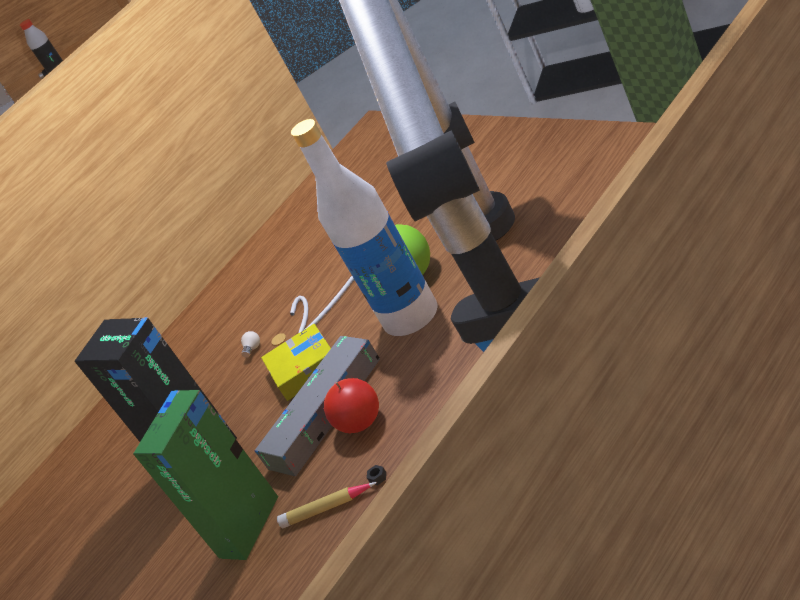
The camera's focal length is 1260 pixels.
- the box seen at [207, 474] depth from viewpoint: 1.34 m
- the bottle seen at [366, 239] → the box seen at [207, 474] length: 0.34 m
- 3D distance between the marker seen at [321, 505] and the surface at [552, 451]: 0.42 m
